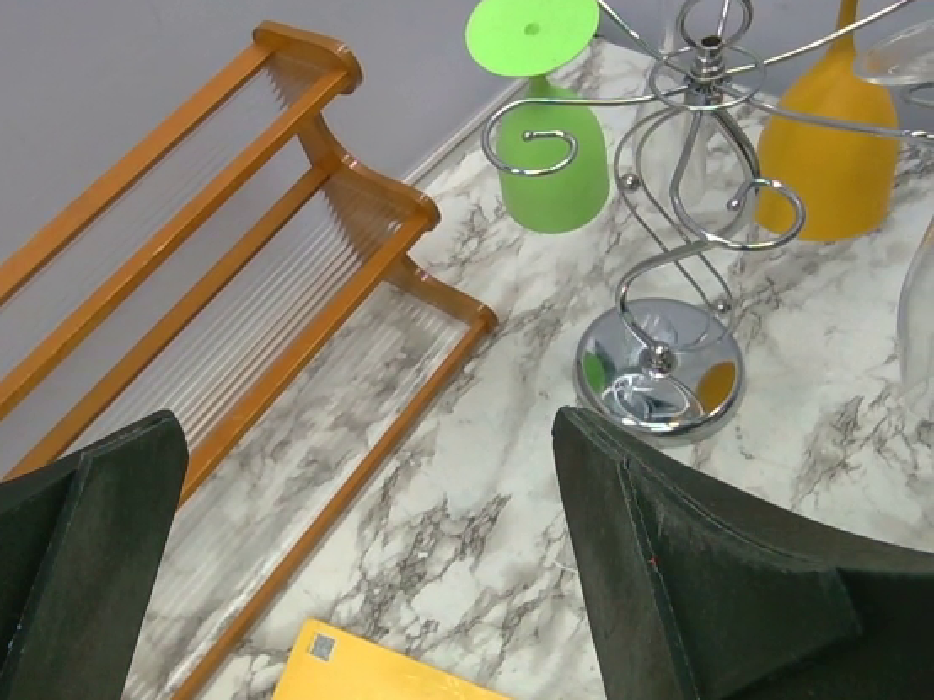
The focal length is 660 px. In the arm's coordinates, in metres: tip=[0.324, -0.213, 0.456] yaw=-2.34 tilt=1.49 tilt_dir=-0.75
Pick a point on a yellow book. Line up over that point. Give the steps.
Yellow book: at (344, 687)
Where the gripper would land: (524, 689)
Offset right in the image: about -0.139 m
Offset up in the image: about 0.005 m
Image right, in the arm's axes = (cos(yaw), sin(yaw)) = (cos(-2.34), sin(-2.34)) = (-0.696, -0.718)
Image up, in the arm's axes = (-sin(yaw), cos(yaw)) = (0.718, -0.696)
Move = offset right * image right + offset up * image up = -0.139 * (-0.696, -0.718) + 0.005 * (0.718, -0.696) = (0.100, 0.096) m
Goal = tip + move = (0.324, -0.213) + (0.100, 0.096) = (0.424, -0.117) m
Distance to move = sqrt(0.100^2 + 0.096^2) = 0.139 m
Lined up before the move (within 0.02 m)? 0.139 >= 0.02, so no
